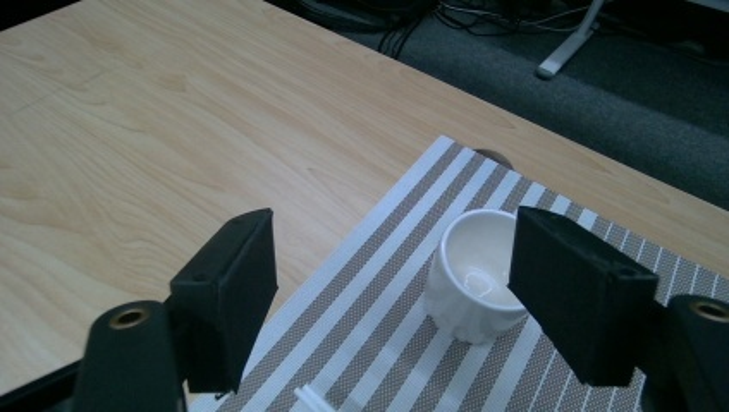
> the spot at 545,76 or the spot at 114,380 nearer to camera
The spot at 114,380.
> the spot at 19,327 or the spot at 583,249 nearer to camera
The spot at 583,249.
> the spot at 128,36 or the spot at 465,76 nearer to camera
The spot at 128,36.
> Estimate how far from the lens the spot at 566,174 is. Measure in meters.
0.334 meters.
> Determine the distance from the spot at 583,249 to the spot at 566,174. Measure in meters.
0.298 meters.
